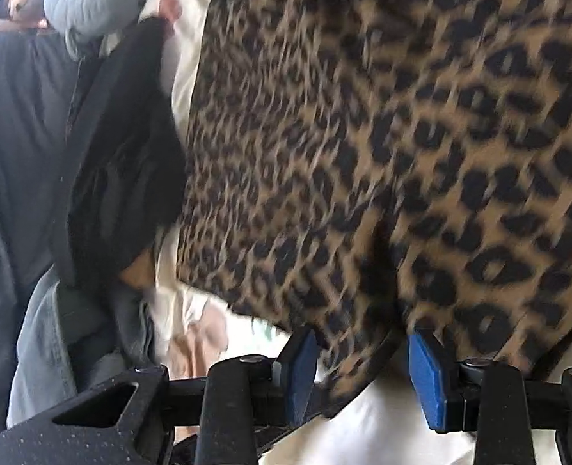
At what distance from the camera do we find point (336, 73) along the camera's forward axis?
11.41 inches

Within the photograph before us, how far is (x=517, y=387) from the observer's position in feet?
0.248

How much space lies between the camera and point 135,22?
0.618 metres

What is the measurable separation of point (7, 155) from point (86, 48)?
0.217 meters

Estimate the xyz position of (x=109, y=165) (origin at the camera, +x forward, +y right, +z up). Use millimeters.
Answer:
(520, -207, 74)

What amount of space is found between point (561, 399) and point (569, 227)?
129mm

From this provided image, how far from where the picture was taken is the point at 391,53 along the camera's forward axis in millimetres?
261

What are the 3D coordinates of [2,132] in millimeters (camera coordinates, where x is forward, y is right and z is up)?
(669, -476, 157)

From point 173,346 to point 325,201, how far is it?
0.928 ft

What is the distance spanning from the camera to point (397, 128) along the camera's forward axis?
9.88 inches

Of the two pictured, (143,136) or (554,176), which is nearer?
(554,176)

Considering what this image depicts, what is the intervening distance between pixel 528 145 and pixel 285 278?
0.611 ft

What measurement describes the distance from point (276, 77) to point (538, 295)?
276 millimetres

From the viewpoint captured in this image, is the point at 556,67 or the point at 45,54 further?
the point at 45,54

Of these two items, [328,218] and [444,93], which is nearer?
[444,93]

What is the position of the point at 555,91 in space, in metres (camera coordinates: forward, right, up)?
(0.173, 0.113, 0.061)

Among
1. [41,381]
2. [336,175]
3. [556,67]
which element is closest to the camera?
[556,67]

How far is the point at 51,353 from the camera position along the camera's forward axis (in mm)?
522

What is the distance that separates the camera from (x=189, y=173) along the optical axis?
1.596 feet

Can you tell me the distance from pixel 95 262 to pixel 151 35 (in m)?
0.286

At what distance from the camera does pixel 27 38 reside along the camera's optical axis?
698 mm

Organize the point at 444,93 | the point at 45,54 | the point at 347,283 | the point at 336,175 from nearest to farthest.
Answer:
1. the point at 444,93
2. the point at 347,283
3. the point at 336,175
4. the point at 45,54

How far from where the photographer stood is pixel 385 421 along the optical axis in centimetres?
24.1
